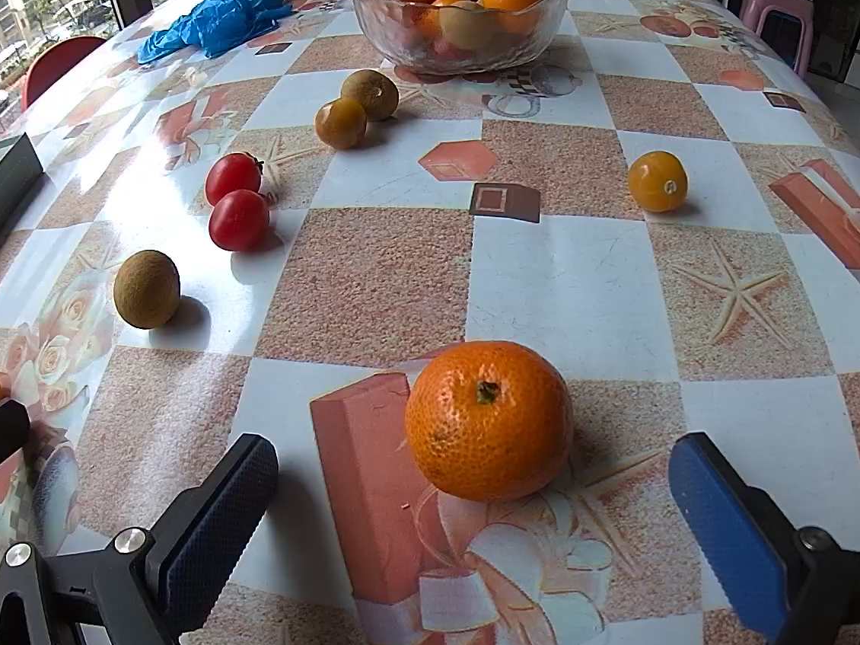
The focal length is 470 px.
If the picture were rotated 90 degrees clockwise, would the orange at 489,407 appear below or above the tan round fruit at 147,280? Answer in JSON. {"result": "below"}
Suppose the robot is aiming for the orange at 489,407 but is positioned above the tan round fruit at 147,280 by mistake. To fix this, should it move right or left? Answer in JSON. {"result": "right"}
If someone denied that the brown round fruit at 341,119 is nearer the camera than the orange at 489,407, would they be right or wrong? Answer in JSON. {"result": "right"}
